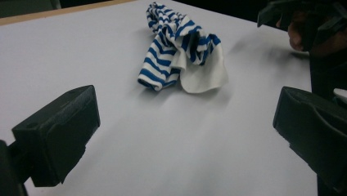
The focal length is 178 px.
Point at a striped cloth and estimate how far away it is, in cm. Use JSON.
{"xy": [180, 49], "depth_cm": 20.5}
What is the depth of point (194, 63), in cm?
22.2
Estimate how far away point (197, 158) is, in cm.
15.5
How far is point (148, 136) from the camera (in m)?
0.167
